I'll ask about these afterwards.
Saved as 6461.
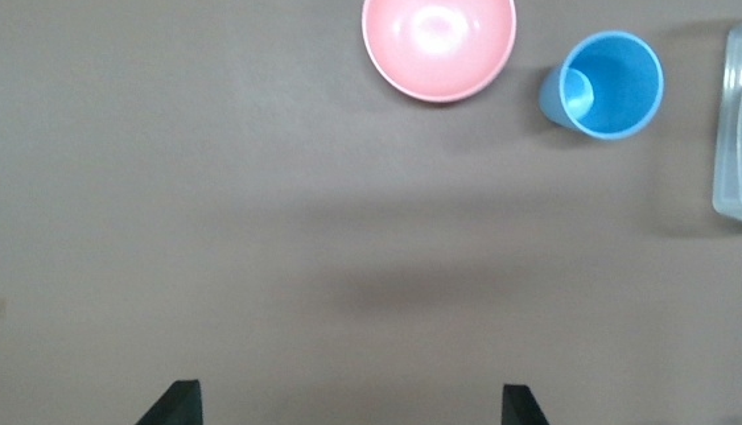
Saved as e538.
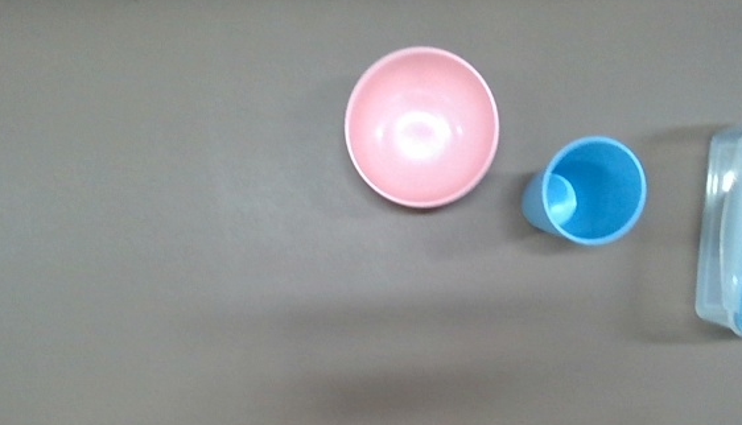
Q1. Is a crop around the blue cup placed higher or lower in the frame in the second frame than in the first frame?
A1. Lower.

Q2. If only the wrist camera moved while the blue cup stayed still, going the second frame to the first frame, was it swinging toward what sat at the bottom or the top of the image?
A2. The bottom.

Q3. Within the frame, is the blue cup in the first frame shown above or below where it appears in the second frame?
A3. Above.

